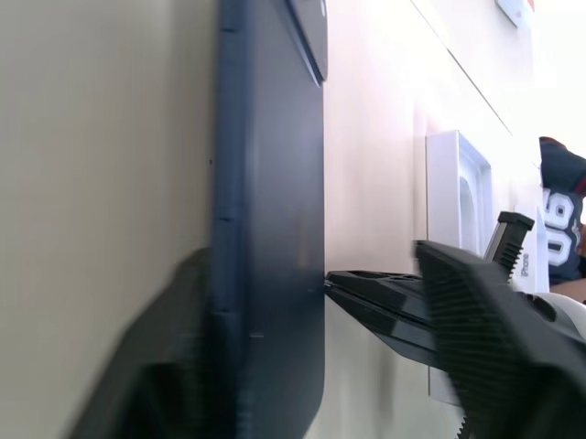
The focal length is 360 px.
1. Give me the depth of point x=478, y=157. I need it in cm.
30.7 centimetres.
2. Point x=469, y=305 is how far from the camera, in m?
0.072 metres.
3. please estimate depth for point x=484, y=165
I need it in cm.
32.0 centimetres.
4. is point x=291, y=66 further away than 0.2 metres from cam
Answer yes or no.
No.
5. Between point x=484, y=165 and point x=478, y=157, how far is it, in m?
0.019 metres.
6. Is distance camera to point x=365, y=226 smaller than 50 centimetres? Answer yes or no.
Yes.
